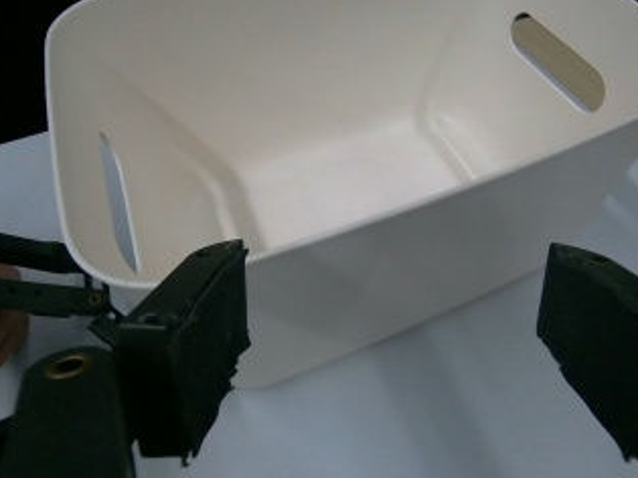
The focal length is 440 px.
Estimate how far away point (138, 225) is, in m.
0.223
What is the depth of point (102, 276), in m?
0.129
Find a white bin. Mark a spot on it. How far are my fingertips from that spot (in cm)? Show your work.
Where the fingertips would meet: pixel (384, 260), depth ≈ 11.2 cm
White bin: pixel (331, 126), depth ≈ 34.5 cm
Forward = object depth − fingertip depth = 34.5 − 11.2 = 23.3 cm
Right of the fingertips ≈ -2.3 cm
Down from the fingertips ≈ -9.1 cm
Total distance = √(forward² + right² + down²) = √(23.3² + (-2.3)² + (-9.1)²) = 25.1 cm
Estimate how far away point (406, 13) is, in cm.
29.6
